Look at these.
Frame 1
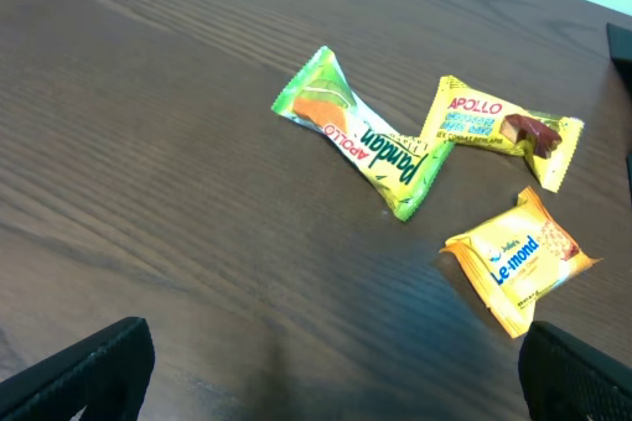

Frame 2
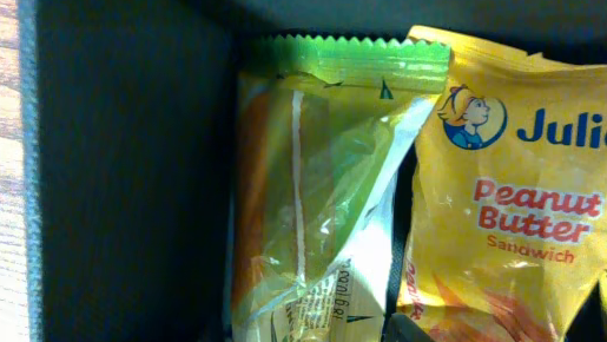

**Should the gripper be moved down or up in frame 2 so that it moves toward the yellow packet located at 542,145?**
up

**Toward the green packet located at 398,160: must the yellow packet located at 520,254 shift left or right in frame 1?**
left

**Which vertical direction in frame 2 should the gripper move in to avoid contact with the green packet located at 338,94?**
down

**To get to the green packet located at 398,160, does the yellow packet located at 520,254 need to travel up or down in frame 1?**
up

